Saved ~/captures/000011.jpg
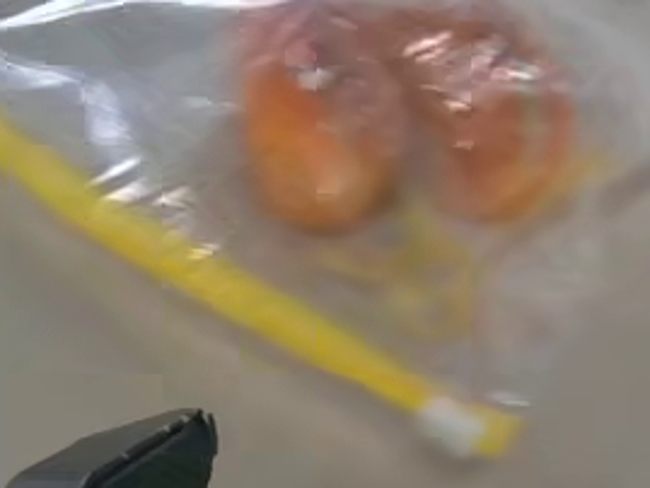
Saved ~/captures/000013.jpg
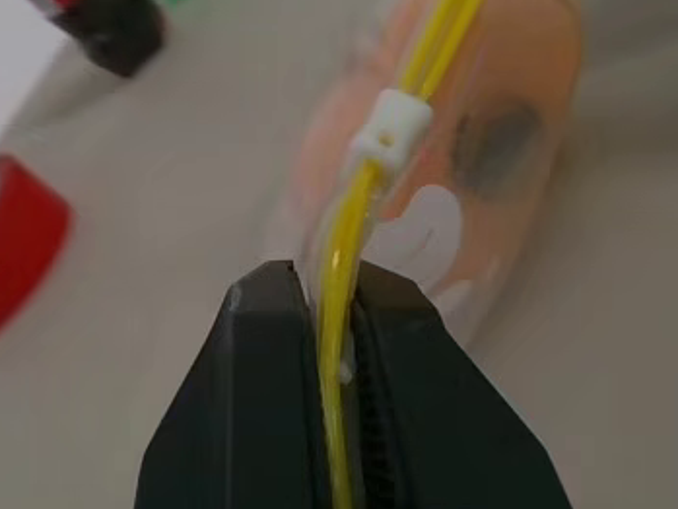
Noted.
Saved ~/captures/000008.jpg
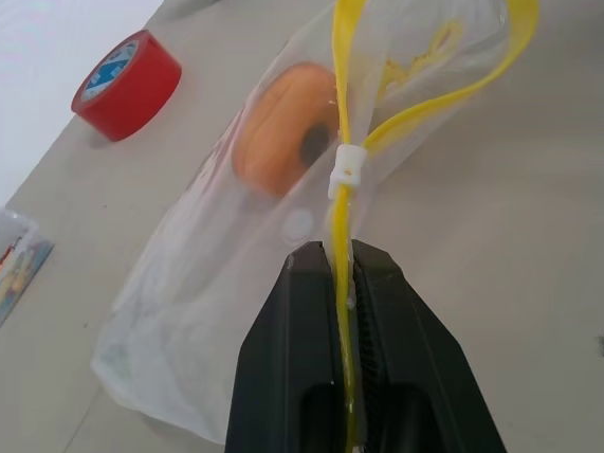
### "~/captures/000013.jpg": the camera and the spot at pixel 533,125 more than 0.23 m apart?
no

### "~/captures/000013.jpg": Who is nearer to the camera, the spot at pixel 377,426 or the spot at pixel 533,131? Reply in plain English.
The spot at pixel 377,426 sits closer.

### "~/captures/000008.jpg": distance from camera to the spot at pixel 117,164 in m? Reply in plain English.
Close to 0.383 m.

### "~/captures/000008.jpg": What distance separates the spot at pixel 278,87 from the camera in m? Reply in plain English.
Roughly 0.195 m from the viewpoint.

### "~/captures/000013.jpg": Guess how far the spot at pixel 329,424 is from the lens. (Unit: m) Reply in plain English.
0.073 m or so.

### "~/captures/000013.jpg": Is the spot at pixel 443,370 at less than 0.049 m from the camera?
no

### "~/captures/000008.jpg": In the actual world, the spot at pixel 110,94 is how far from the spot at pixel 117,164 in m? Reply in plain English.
Just about 0.063 m.

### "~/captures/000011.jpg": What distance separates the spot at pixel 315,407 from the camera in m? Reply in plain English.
Approximately 0.199 m.

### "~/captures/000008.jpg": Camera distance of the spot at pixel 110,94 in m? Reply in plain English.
Estimated at 0.368 m.

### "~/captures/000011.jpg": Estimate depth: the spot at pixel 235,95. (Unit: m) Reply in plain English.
Approximately 0.250 m.

